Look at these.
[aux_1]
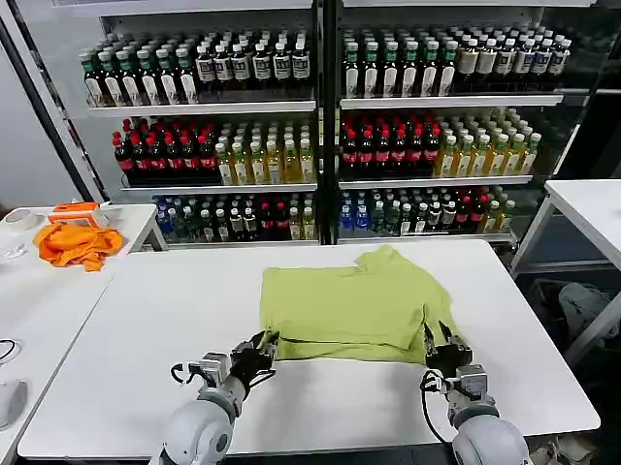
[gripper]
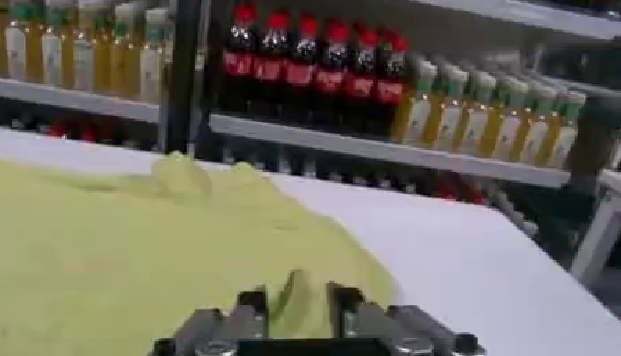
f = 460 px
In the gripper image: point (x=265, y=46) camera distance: 104.2 cm.
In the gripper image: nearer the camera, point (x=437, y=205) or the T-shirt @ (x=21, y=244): The T-shirt @ (x=21, y=244).
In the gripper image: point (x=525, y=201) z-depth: 133.2 cm.
